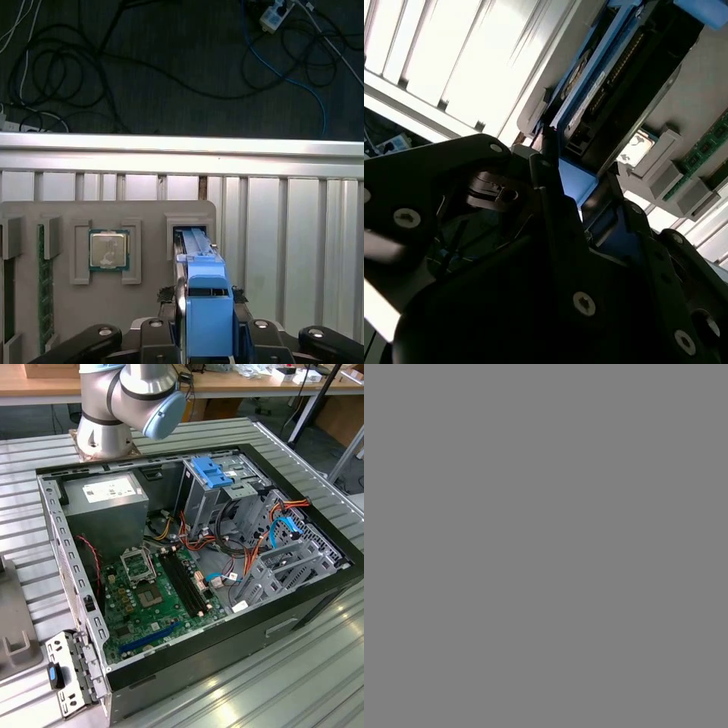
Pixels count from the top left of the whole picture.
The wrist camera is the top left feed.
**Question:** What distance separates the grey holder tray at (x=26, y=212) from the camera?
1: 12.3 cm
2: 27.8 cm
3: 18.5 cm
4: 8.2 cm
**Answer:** 2

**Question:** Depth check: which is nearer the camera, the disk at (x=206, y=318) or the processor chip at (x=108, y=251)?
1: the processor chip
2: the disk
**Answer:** 2

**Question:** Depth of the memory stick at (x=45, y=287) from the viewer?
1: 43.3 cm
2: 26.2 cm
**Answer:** 2

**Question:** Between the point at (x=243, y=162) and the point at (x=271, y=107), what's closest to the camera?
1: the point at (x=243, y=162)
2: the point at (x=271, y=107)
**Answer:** 1

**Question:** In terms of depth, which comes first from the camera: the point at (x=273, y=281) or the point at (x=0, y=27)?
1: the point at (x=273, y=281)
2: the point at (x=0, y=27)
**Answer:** 1

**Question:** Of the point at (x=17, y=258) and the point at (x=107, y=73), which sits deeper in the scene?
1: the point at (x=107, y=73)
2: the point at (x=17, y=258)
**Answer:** 1

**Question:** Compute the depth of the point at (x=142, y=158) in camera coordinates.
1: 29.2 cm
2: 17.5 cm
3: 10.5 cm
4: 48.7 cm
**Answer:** 1

